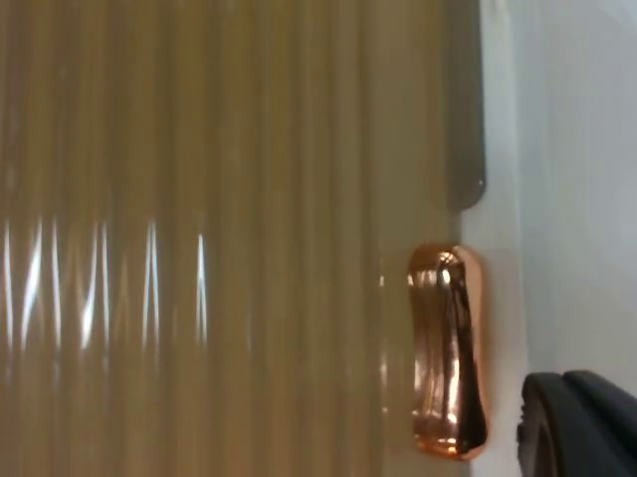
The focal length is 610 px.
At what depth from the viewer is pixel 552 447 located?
0.306 feet

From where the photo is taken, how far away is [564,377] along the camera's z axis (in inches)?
4.53

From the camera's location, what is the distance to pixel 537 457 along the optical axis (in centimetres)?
10.8

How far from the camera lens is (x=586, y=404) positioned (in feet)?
0.334

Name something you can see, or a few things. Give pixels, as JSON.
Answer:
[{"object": "shiny copper handle", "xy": [448, 352]}]

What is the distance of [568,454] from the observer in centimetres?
8.7

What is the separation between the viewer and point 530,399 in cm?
11.3

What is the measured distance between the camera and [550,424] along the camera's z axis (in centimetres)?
9.7

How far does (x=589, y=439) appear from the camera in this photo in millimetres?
91
